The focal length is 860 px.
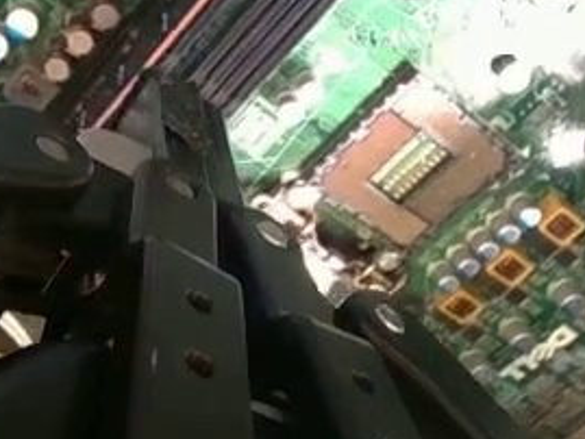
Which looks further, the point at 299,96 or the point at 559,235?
the point at 559,235

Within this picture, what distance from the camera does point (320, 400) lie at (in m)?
0.092

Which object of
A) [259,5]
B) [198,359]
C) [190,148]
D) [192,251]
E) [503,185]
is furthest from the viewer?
[503,185]

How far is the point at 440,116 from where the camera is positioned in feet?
0.767

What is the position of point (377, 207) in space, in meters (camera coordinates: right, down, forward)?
(0.023, -0.004, 0.247)

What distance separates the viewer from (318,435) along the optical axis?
0.294 feet

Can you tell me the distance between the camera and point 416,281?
26.5cm

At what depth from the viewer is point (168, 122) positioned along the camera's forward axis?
0.145 metres

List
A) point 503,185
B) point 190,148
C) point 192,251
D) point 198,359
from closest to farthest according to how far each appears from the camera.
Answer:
1. point 198,359
2. point 192,251
3. point 190,148
4. point 503,185

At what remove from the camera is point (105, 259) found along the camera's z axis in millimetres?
107

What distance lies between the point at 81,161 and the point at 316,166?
12.9 centimetres

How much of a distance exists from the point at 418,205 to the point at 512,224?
0.027 metres

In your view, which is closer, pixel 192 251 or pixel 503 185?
pixel 192 251

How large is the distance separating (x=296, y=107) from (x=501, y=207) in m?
0.068

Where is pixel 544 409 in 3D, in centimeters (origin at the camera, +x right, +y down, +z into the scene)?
(8.1, 6.2, 30.5)

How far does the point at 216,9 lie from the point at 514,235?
0.107 meters

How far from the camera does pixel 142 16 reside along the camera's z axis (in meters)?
0.196

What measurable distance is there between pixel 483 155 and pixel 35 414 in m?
0.185

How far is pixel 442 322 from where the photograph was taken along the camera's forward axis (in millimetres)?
276

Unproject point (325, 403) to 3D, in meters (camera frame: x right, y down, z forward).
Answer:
(0.003, 0.019, 0.091)

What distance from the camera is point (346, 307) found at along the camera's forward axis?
122 millimetres

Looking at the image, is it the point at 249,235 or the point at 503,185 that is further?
the point at 503,185

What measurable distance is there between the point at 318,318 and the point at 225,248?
0.018 meters
